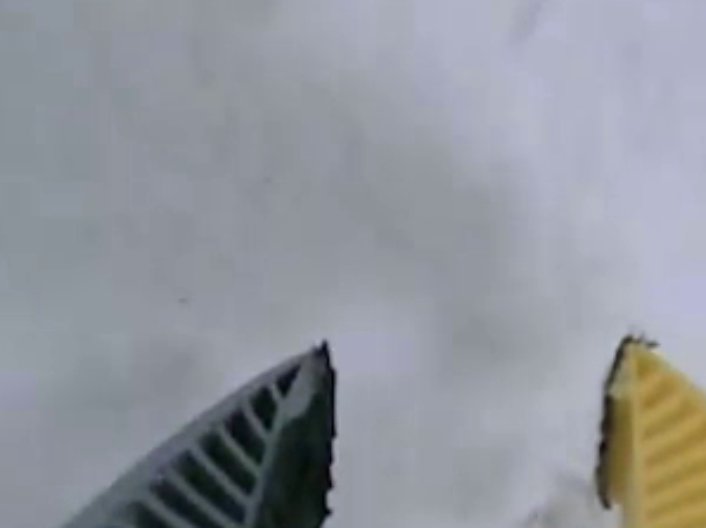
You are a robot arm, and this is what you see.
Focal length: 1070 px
> From the camera's point of view, which is nearer: point column 280, row 467 or point column 638, row 313?
Point column 280, row 467.
> Report the depth value at point column 122, row 519. Measure in millimetres.
~101 mm.
> Depth estimate for point column 662, row 297, please. Measure in millimetres.
~140 mm.
> How much is the distance from point column 662, row 297 to point column 122, row 519? Measure in millimetres.
~76 mm.
> If you stretched a string from point column 280, row 467 straight to point column 638, row 313, how long would it be? Measure in millimetres.
~57 mm.
